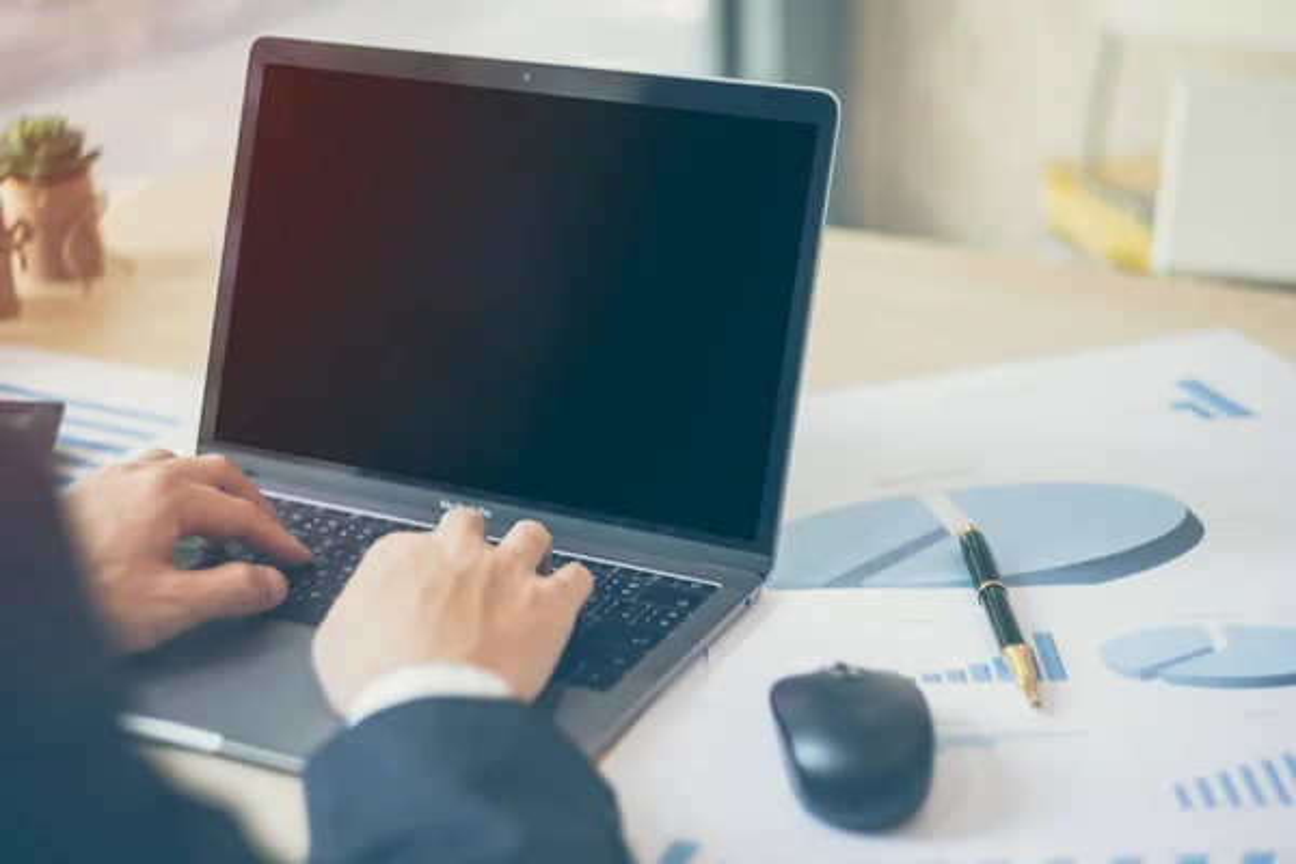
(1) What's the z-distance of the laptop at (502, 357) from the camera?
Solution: approximately 122.9 centimeters
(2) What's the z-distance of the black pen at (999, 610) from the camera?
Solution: approximately 114.0 centimeters
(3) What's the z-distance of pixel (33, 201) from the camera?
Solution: approximately 158.9 centimeters
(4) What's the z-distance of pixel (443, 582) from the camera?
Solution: approximately 107.8 centimeters
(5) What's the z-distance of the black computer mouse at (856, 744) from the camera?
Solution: approximately 100.7 centimeters
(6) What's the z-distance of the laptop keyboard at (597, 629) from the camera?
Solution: approximately 111.7 centimeters
